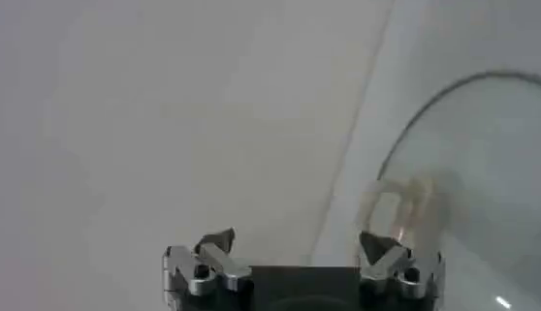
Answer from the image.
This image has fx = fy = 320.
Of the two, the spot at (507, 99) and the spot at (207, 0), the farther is the spot at (207, 0).
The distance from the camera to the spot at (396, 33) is 0.444 meters.
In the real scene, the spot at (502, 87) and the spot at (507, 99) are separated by 0.012 meters, point to point.
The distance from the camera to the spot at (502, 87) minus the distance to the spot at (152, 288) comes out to -0.451 meters.
